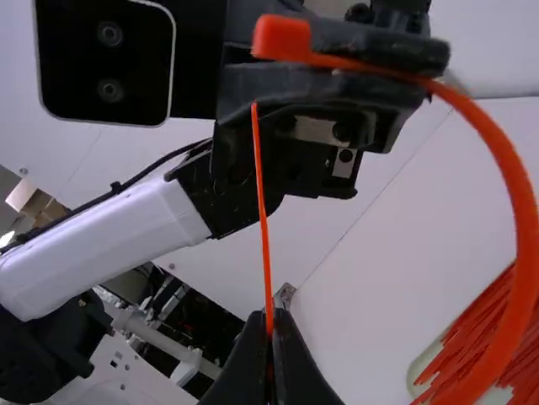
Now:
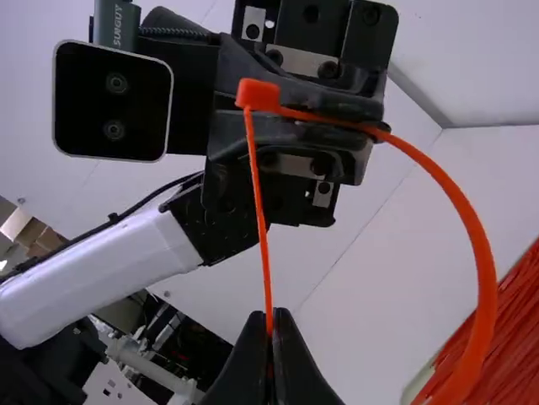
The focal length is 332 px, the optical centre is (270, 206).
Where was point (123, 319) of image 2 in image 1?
[129, 289]
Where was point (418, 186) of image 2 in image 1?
[431, 159]
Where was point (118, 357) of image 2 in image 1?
[124, 326]
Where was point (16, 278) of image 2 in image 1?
[17, 248]
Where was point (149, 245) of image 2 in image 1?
[156, 214]
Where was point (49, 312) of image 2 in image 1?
[53, 283]
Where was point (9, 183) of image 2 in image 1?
[11, 152]
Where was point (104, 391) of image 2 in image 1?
[111, 362]
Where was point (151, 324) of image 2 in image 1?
[157, 294]
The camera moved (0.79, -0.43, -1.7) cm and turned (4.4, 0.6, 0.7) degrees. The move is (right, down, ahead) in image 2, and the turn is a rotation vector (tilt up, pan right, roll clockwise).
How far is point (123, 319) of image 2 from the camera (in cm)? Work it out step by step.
Same point in image 1: (129, 289)
Lens distortion: small
With the camera's turn undone = (129, 289) rotated by (-4.4, -0.6, -0.7) degrees = (123, 319)
Parallax in x = 123 - 123 = 0 px, too small to triangulate
Estimated depth: about 166.9 cm
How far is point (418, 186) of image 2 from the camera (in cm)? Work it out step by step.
Same point in image 1: (431, 159)
Lens distortion: small
With the camera's turn undone = (431, 159) rotated by (-4.4, -0.6, -0.7) degrees = (425, 183)
Parallax in x = 425 - 418 = 7 px, too small to triangulate
Estimated depth: about 75.8 cm
